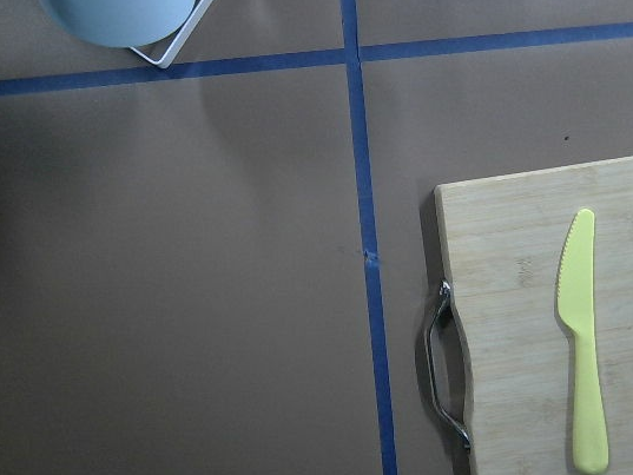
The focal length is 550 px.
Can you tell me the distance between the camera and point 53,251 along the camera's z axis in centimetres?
36.8

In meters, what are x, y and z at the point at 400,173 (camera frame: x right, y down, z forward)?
(0.056, -0.042, 0.362)

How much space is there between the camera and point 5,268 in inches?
14.55

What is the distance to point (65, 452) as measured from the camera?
0.38 metres

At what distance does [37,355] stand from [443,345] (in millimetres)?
272

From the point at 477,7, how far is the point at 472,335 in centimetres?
21.5

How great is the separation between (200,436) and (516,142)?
290 mm

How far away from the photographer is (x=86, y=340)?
1.221 feet

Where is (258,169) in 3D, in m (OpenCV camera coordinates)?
(-0.038, -0.045, 0.363)

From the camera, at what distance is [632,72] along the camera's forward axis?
0.35 meters

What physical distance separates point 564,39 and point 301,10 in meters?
0.17

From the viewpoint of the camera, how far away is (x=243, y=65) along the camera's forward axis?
359 mm

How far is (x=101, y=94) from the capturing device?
36.1cm

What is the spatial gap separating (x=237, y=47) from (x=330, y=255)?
0.490 feet

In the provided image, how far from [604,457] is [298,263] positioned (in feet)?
0.79

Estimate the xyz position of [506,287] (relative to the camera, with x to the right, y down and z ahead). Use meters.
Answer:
(0.124, 0.032, 0.354)

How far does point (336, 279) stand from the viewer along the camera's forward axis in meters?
0.37

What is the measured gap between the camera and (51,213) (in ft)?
1.20
